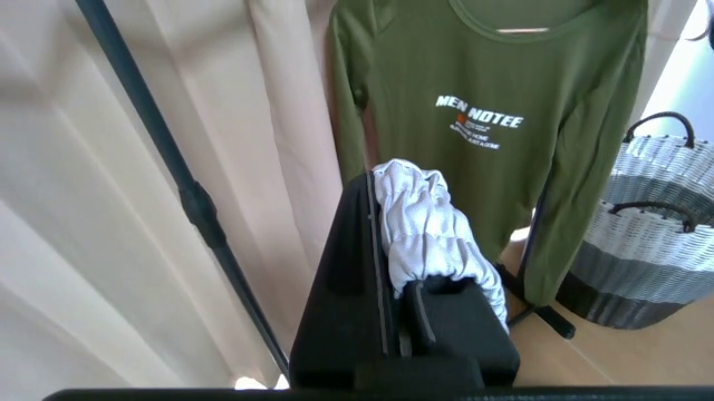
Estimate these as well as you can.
the spot at (x=244, y=292) camera distance: 57.5 cm
the spot at (x=279, y=160) or the spot at (x=114, y=56) farther away: the spot at (x=279, y=160)
more distant: the spot at (x=92, y=54) or the spot at (x=339, y=286): the spot at (x=92, y=54)
depth to the spot at (x=578, y=47): 48.4 cm
